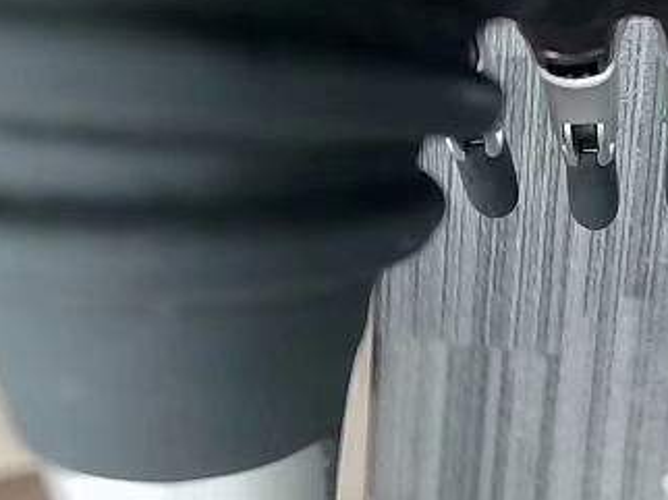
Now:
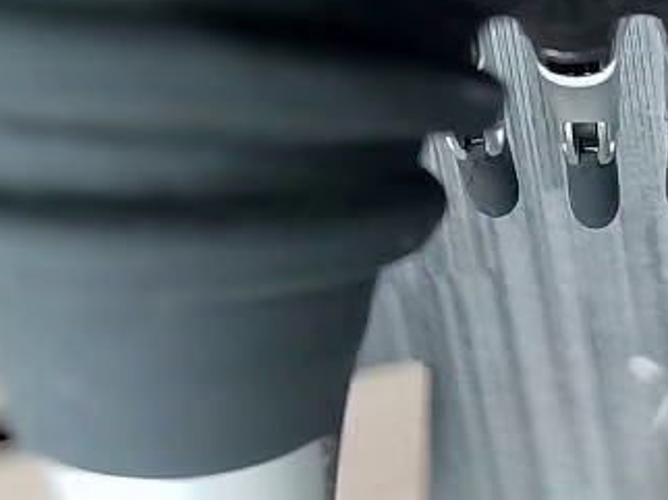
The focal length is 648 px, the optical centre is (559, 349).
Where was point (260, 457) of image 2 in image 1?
on the gripper
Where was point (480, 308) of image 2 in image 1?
[519, 380]
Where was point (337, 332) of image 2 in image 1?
on the gripper
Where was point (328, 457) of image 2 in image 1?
on the gripper
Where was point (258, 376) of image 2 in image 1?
on the gripper
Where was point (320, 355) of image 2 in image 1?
on the gripper
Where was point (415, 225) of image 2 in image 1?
on the gripper
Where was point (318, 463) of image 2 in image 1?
on the gripper
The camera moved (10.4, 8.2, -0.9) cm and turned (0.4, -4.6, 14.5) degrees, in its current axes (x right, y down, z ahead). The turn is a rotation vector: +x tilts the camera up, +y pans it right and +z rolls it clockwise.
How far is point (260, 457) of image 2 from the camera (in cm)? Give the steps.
Match in image 1: it moves with the camera, so can't triangulate
Depth by eye ≈ 6.0 cm
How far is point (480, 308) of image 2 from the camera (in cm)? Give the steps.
Match in image 1: (519, 380)
Lens distortion: small
Corrected for the turn = (519, 380) rotated by (-0.4, 4.6, -14.5) degrees = (580, 387)
Shift in x = 580 - 480 = 100 px
Pixels from centre = 580 - 559 = 21 px
Depth = (focal length · move right - pixels from centre · move ahead) / shift = (648 · 10.4 - 21 · (-0.9)) / 100 = (6739.2 - (-18.9)) / 100 = 6758.1 / 100 = 67.6 cm
